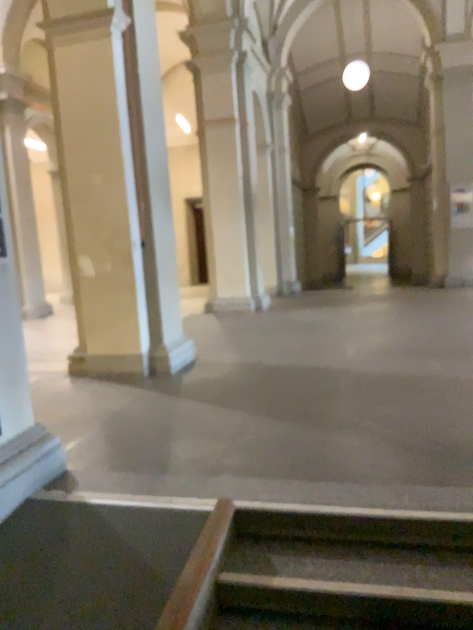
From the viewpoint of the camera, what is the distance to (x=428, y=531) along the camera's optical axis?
2.26 meters

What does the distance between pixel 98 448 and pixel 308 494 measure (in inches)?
53.8

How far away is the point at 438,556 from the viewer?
7.05 ft

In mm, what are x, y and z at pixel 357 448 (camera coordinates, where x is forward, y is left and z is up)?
(2928, -671, -771)

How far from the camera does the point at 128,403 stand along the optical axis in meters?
4.07

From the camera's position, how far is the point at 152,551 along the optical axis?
210 centimetres

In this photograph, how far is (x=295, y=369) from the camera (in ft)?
15.6

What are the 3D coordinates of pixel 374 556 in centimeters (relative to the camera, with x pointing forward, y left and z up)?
(217, -57, -101)

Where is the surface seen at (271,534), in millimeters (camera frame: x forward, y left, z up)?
(2344, -157, -997)

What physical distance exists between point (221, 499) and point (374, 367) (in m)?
2.60

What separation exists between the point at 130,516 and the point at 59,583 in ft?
1.44

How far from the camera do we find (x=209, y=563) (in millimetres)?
2020

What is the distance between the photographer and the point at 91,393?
4379 mm

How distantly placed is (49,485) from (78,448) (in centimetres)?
49

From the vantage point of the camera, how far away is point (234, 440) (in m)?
3.17

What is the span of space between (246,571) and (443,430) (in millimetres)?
1536

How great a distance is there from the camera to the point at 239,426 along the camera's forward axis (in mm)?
3434
